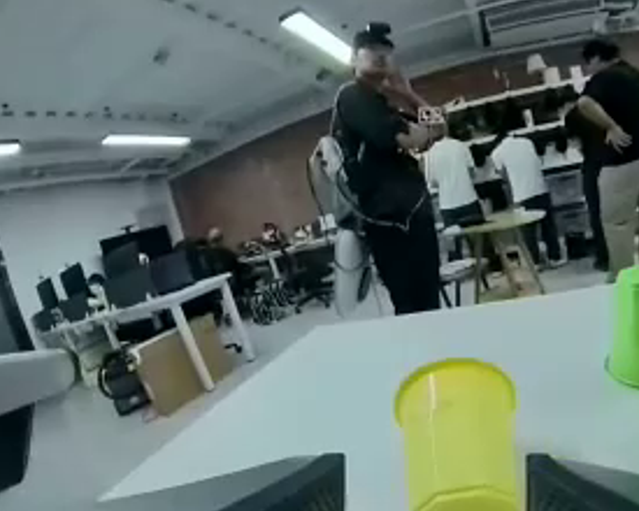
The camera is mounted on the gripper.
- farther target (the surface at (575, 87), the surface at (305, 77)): the surface at (305, 77)
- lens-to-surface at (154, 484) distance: 0.28 m
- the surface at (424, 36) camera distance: 3.63 m
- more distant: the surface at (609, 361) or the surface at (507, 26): the surface at (507, 26)
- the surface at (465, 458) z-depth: 0.13 m
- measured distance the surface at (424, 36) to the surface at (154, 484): 4.50 m
